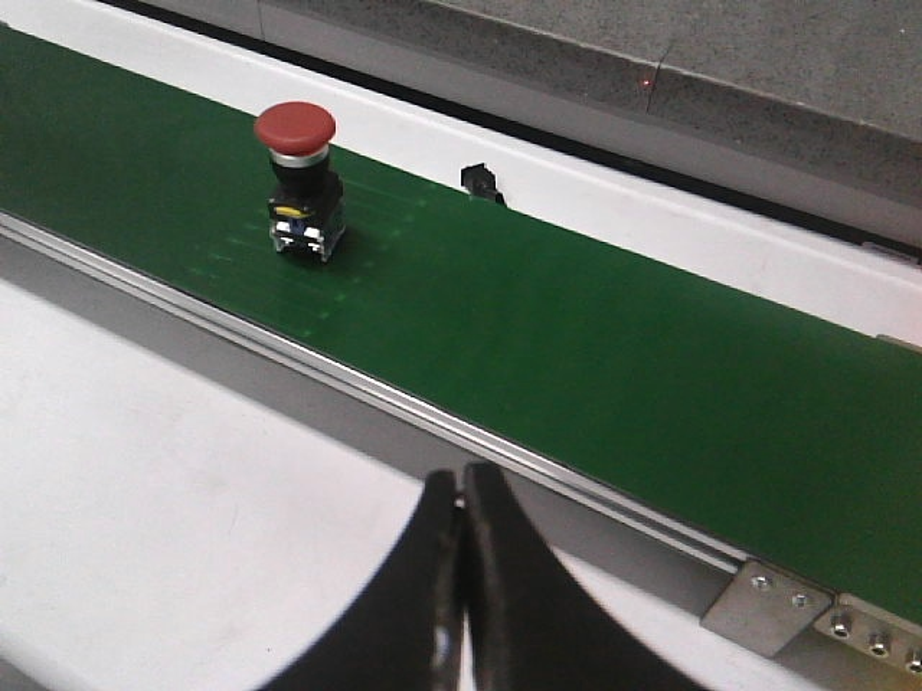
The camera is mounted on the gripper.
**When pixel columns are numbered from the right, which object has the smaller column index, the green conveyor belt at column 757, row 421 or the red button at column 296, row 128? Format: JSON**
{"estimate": "the green conveyor belt"}

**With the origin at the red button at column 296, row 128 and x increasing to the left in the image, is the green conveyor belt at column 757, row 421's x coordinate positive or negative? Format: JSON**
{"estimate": "negative"}

